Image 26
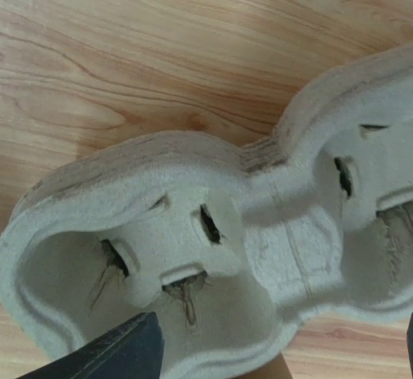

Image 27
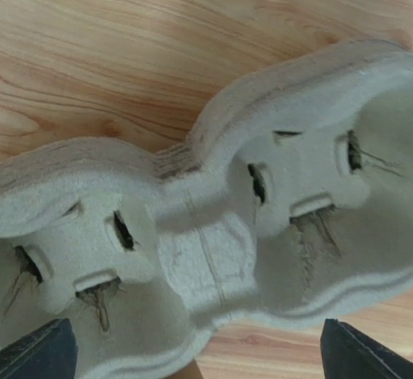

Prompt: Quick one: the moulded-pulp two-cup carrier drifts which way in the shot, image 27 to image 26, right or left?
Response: Right

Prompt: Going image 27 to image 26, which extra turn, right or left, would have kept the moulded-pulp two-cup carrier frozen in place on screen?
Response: Right

